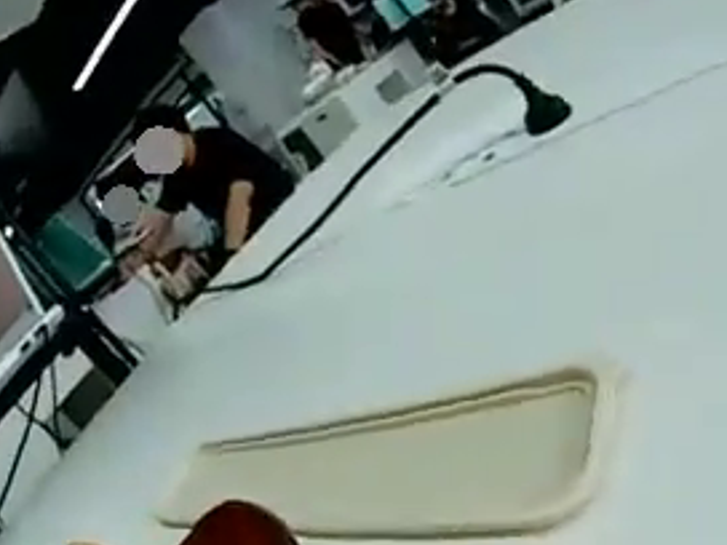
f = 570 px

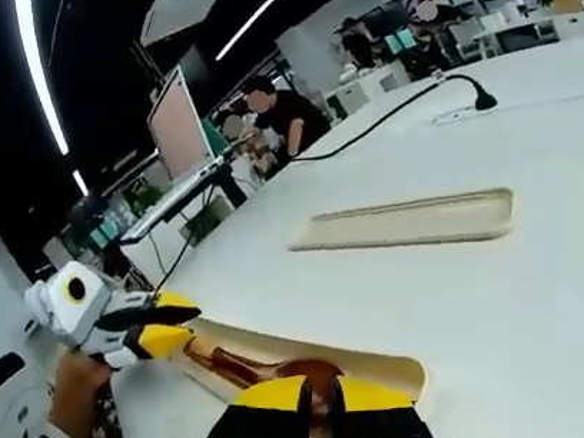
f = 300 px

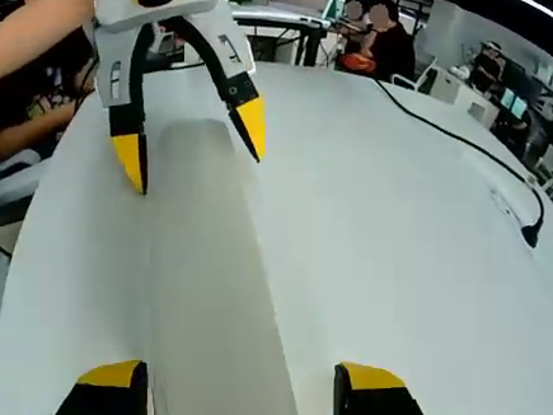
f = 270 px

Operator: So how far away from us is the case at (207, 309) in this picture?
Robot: ~4.1 inches
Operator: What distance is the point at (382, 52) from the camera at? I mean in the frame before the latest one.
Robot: ~142.9 inches
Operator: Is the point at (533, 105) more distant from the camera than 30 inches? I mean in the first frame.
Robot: No
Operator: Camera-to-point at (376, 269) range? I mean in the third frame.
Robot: ~6.9 inches
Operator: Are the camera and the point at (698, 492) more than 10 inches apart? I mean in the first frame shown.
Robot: No
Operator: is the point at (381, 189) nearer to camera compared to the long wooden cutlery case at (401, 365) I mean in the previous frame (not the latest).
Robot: No
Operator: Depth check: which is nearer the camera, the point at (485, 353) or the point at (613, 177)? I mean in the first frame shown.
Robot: The point at (485, 353)
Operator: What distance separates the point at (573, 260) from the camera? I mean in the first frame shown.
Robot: ~9.0 inches
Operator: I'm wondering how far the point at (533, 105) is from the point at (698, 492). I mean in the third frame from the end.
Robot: ~12.6 inches
